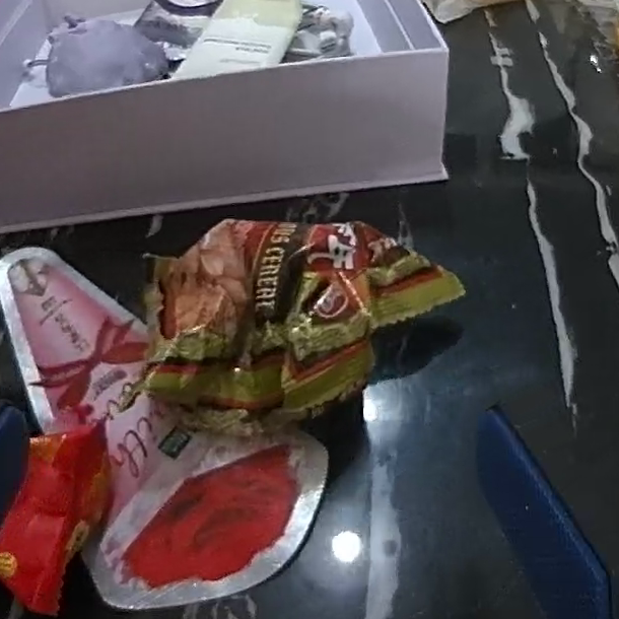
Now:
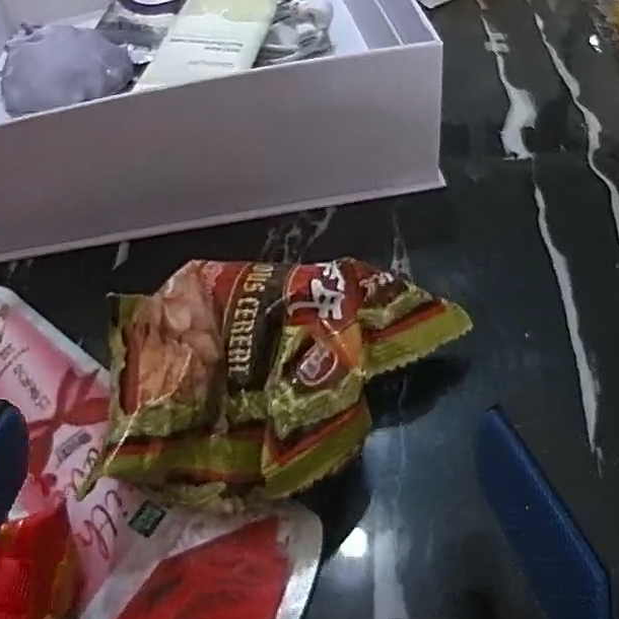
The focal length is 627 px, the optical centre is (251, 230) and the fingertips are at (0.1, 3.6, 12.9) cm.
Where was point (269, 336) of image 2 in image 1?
[291, 279]
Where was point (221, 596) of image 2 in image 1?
[237, 512]
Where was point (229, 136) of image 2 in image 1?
[254, 124]
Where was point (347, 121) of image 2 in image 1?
[361, 114]
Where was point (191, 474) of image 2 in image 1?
[217, 401]
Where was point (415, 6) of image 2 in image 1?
[428, 20]
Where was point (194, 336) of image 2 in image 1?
[226, 281]
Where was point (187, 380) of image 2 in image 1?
[219, 315]
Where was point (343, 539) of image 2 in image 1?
[345, 467]
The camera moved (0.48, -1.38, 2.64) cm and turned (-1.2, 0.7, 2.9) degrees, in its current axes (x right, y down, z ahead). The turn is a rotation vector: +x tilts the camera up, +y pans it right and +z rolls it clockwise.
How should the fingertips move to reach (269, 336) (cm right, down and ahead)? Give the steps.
Match in image 1: (291, 279)
Lens distortion: small
Corrected for the turn = (291, 279) rotated by (1.2, -0.7, -2.9) degrees = (285, 264)
Shift in y = 264 - 336 = -72 px
Pixels from centre = 264 - 230 = 34 px
Depth = (focal length · move down - pixels from centre · move ahead) / shift = (627 · (-1.38) - 34 · 2.64) / (-72) = (-865.26 - 89.76) / (-72) = -955.02 / (-72) = 13.3 cm
Right of the camera = (x - centre x) · depth / focal length = (269 - 251) · 13.3 / 627 = 0.4 cm
Down from the camera = (y - centre y) · depth / focal length = (336 - 230) · 13.3 / 627 = 2.2 cm
From the fingertips = (right, down, depth) - fingertips = (0.4, 2.2, 13.3) - (0.1, 3.6, 12.9) = (0.3, -1.4, 0.4) cm
Between the fingers? maybe
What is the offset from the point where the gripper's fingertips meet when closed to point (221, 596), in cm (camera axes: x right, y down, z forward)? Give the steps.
Match in image 1: (237, 512)
Lens distortion: too large to triangulate
Depth ≈ 12.6 cm
Right of the camera ≈ -0.7 cm
Down from the camera ≈ 8.4 cm
From the fingertips = (right, down, depth) - fingertips = (-0.7, 8.4, 12.6) - (0.1, 3.6, 12.9) = (-0.8, 4.8, -0.3) cm
Between the fingers? no
